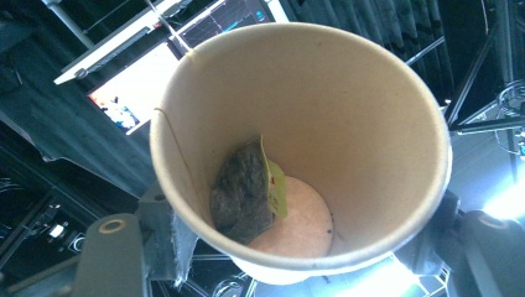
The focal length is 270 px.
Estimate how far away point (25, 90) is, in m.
1.842
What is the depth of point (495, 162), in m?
2.699
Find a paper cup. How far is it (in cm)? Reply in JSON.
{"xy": [297, 149], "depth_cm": 13.5}
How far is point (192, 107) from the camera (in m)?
0.083
